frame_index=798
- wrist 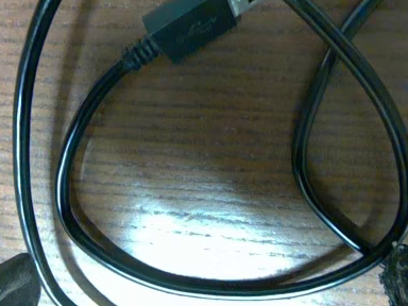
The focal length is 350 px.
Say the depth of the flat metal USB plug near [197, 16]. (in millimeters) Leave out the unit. 92
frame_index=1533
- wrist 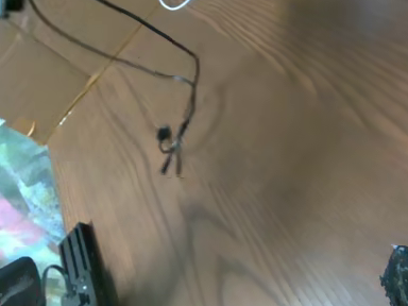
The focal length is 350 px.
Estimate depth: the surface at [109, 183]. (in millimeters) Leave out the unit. 598
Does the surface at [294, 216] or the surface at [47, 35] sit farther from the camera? surface at [47, 35]
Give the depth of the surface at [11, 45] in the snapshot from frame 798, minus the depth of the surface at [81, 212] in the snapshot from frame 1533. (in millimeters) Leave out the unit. -507
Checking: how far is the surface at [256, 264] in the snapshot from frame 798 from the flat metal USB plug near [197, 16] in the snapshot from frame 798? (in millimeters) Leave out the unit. 78
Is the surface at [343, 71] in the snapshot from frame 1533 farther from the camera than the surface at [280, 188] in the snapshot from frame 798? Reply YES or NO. YES
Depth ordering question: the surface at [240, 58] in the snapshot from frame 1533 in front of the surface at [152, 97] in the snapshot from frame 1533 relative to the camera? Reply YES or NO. YES
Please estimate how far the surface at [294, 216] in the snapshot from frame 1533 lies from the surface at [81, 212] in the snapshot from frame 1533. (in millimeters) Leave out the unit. 406
